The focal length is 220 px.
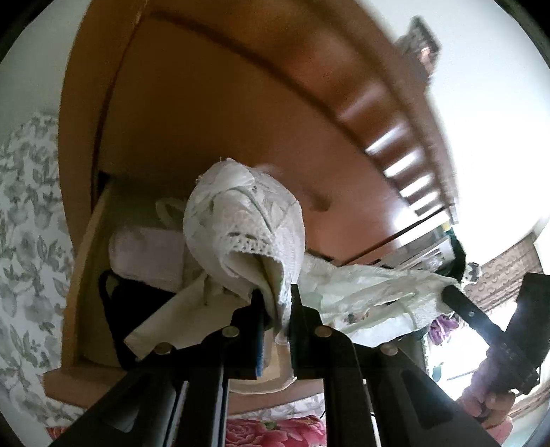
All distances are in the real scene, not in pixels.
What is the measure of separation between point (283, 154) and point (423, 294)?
189 millimetres

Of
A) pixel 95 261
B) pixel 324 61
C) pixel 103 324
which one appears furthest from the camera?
pixel 95 261

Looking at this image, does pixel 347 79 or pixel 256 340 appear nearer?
pixel 256 340

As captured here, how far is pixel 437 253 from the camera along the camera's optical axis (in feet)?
2.36

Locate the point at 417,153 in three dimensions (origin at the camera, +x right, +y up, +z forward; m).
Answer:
(0.153, 0.077, 0.187)

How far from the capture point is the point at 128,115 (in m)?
0.13

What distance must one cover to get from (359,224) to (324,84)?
20.8 cm

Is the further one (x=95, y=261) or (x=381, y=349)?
(x=95, y=261)

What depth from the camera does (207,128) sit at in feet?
0.53

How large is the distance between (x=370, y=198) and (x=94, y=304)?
0.36 m

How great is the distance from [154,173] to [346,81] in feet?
0.63

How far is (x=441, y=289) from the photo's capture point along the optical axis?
0.496ft

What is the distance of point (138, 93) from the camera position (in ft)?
0.40

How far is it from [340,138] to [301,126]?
1.50 inches

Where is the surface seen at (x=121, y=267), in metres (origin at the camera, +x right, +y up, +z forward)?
(-0.183, -0.050, 0.206)

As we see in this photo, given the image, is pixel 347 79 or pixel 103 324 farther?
pixel 103 324

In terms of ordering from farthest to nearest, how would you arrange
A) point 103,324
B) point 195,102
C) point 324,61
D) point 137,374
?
1. point 103,324
2. point 195,102
3. point 324,61
4. point 137,374

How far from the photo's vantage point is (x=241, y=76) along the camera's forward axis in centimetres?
12.8

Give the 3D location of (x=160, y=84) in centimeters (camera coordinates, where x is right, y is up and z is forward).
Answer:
(-8.4, 10.5, 12.0)

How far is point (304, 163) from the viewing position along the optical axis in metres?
0.20

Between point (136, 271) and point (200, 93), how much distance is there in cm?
20.6

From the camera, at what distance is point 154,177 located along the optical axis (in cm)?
19.3

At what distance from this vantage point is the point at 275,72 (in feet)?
0.42
